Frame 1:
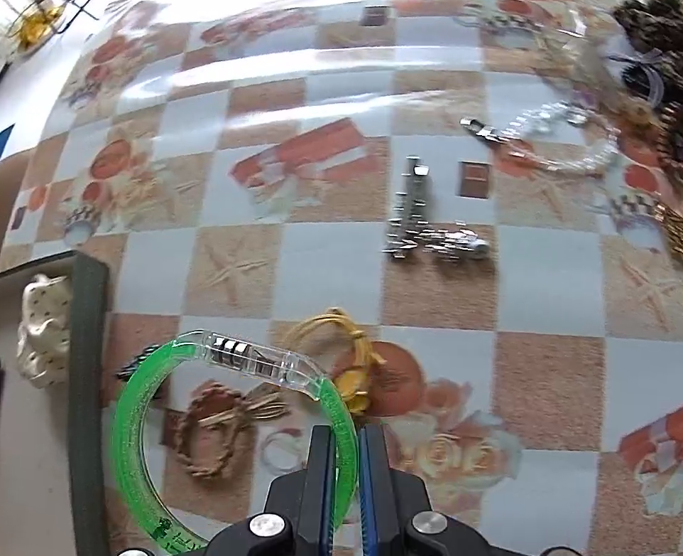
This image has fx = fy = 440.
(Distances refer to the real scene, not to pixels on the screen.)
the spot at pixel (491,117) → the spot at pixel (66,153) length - 39.2 centimeters
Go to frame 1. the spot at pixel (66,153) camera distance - 37.1 centimeters
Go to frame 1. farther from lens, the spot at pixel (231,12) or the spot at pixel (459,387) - the spot at pixel (231,12)
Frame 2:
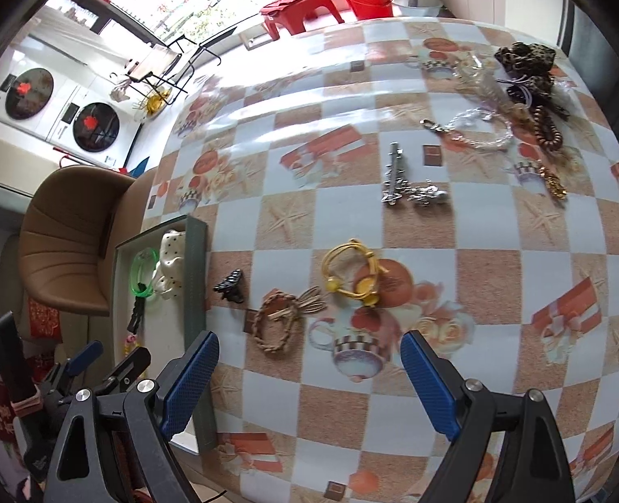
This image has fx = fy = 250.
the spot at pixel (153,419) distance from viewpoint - 5.2 centimeters
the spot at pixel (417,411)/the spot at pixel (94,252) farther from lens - the spot at pixel (94,252)
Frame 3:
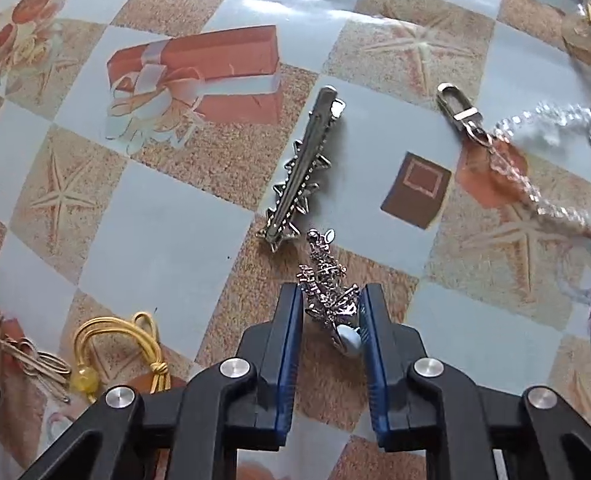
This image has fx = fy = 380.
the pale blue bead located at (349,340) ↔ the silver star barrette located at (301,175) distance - 6.1 centimeters
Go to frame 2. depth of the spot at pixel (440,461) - 14.2 centimeters
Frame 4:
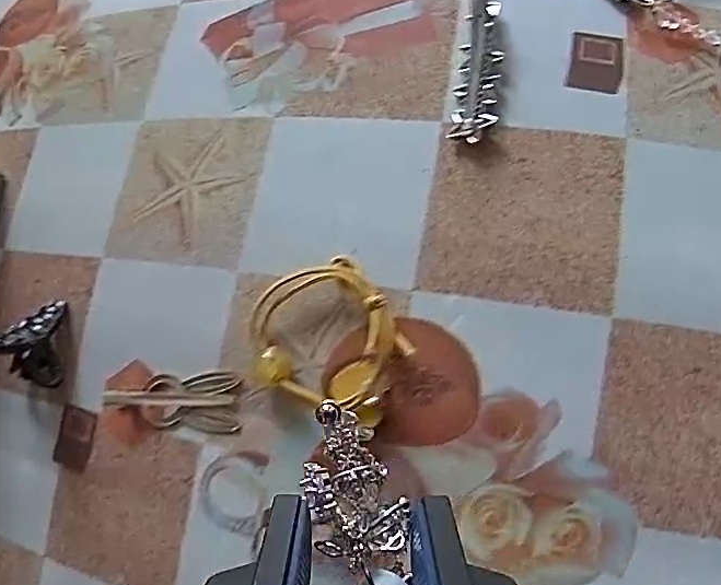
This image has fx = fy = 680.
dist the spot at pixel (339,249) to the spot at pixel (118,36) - 17.1 centimeters
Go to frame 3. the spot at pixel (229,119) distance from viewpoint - 15.2 centimeters
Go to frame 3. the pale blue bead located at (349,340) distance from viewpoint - 12.4 centimeters
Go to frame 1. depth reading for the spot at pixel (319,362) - 24.8 centimeters
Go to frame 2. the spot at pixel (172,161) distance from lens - 37.8 centimeters
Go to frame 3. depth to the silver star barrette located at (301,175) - 13.7 centimeters
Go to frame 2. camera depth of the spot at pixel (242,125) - 32.4 centimeters
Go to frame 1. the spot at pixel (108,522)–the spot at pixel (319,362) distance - 20.0 centimeters
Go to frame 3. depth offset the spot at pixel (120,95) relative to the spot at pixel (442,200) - 3.0 centimeters
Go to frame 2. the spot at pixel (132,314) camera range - 33.1 centimeters
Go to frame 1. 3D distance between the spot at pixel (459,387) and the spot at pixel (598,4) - 34.8 centimeters
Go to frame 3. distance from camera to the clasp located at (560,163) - 12.7 centimeters
